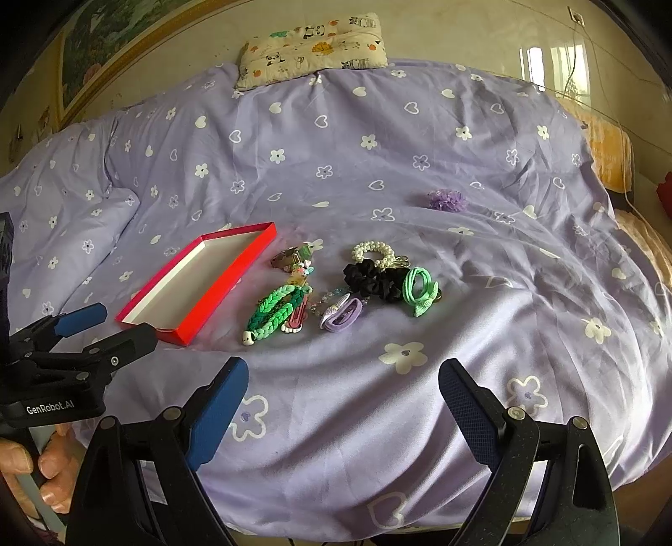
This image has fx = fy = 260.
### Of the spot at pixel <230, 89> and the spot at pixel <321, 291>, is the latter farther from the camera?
no

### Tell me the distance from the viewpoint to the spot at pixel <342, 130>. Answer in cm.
around 59.0 centimetres

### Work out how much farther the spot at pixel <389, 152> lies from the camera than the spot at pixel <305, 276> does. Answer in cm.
around 22.5 centimetres

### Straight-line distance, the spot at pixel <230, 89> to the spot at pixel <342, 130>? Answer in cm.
around 38.5 centimetres

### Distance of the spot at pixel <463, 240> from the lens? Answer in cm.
around 34.0 centimetres

